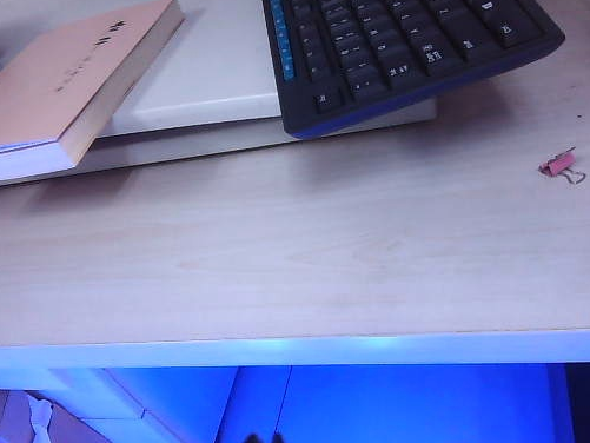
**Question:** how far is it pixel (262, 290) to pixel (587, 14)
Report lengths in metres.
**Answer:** 0.319

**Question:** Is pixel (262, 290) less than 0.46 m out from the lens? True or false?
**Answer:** true

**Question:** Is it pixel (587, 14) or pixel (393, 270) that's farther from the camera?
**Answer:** pixel (587, 14)

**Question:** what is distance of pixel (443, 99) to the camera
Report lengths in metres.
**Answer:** 0.377

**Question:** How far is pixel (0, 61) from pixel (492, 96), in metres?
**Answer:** 0.511

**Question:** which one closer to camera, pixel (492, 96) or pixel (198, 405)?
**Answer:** pixel (492, 96)

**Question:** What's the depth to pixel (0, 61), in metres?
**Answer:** 0.592

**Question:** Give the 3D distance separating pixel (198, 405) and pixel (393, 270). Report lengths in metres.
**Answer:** 0.820

